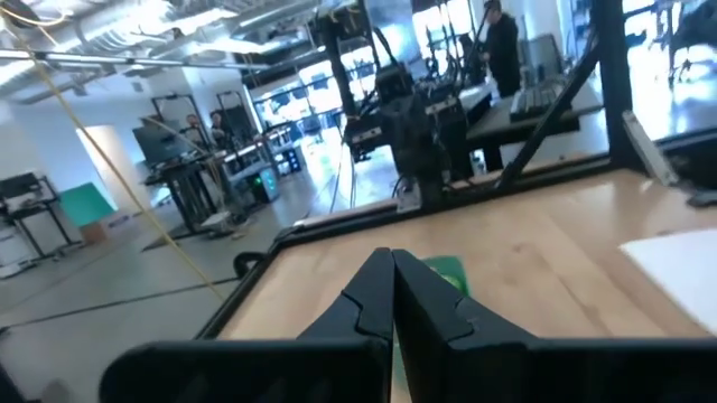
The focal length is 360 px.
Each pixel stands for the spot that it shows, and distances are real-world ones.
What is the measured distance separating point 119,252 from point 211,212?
1617mm

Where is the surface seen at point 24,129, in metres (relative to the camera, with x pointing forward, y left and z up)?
(5.046, 4.743, 1.065)

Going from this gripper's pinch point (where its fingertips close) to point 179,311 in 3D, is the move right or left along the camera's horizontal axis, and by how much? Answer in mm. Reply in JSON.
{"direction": "left", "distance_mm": 1352}

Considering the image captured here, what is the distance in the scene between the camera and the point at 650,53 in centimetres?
388.3

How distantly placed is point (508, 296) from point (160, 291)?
3379mm

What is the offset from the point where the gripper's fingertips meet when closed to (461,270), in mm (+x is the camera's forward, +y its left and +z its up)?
(314, -106, -57)

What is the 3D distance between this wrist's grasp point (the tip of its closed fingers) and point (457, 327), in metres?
0.048

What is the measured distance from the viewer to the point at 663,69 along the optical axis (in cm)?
389.0

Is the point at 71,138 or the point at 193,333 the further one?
the point at 71,138

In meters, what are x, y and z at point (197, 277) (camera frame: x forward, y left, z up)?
(3.235, 1.467, -0.646)

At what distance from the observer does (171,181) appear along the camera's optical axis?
411.5 centimetres

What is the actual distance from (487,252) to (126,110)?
5870 millimetres

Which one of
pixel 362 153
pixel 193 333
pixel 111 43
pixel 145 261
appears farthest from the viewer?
pixel 111 43

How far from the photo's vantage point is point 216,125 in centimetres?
483.7

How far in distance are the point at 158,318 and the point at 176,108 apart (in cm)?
322.4

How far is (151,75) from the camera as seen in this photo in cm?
504.5

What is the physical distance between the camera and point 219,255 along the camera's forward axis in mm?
3592

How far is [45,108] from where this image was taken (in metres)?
5.211

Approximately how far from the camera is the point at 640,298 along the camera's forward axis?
0.367 m

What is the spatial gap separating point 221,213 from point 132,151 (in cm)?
178.2

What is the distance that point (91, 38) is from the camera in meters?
4.173

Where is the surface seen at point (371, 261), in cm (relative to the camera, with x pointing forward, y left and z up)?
(9.7, -0.3, -1.5)

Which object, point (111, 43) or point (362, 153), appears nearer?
point (362, 153)

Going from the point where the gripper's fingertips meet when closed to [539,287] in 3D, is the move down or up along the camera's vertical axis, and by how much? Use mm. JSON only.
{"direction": "down", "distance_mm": 80}

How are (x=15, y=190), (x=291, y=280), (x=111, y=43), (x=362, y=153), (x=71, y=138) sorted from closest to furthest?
(x=362, y=153), (x=291, y=280), (x=111, y=43), (x=15, y=190), (x=71, y=138)

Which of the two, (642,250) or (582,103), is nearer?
(642,250)

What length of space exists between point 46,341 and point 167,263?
1.189 m
